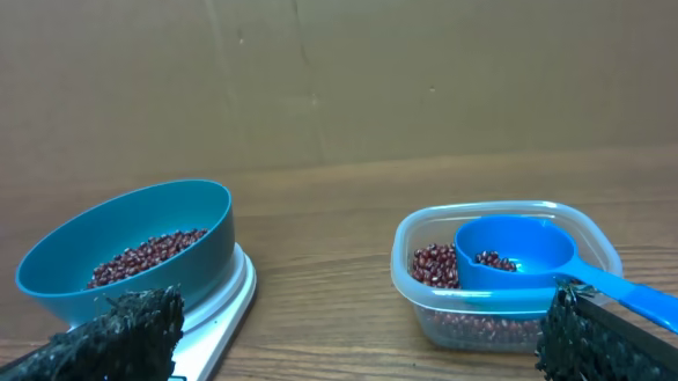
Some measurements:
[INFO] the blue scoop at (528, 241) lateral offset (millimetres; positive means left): -136
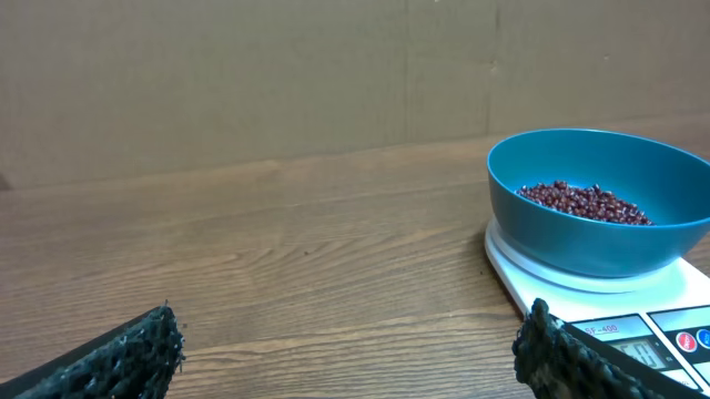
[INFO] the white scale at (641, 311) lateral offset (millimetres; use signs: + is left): -211
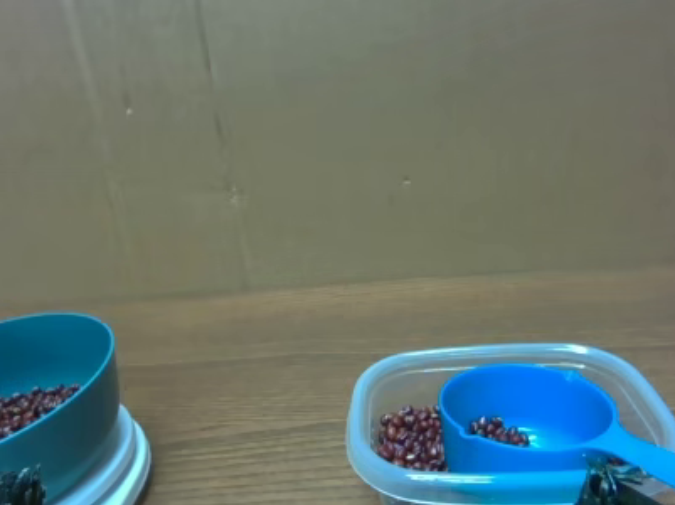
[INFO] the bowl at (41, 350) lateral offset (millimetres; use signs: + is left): 202
